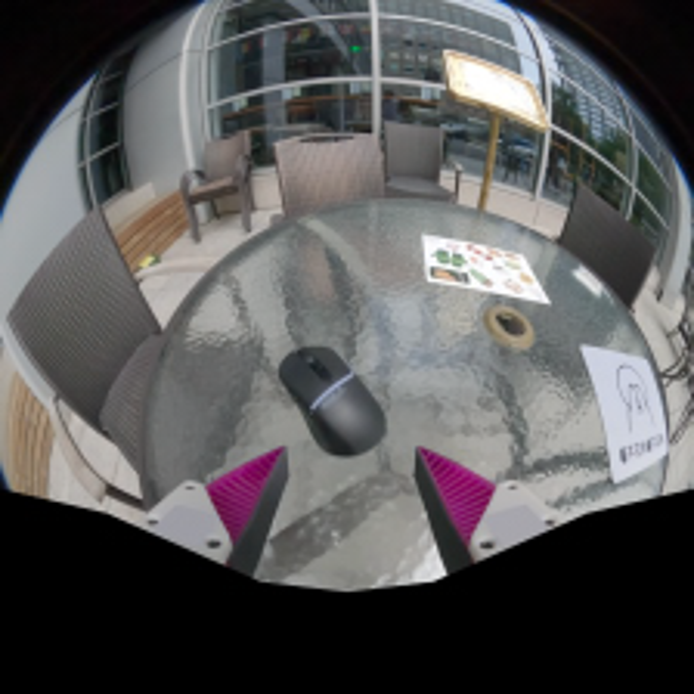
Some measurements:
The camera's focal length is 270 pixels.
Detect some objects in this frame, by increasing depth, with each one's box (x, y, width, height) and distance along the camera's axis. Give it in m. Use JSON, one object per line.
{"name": "black computer mouse", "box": [279, 347, 108, 108], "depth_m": 0.206}
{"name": "brown wicker chair", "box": [276, 133, 108, 84], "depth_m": 1.005}
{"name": "brown wicker chair", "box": [384, 121, 78, 80], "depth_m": 1.813}
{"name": "brown wicker chair", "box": [180, 130, 74, 112], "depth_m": 2.017}
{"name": "wooden bench", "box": [115, 192, 74, 81], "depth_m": 2.037}

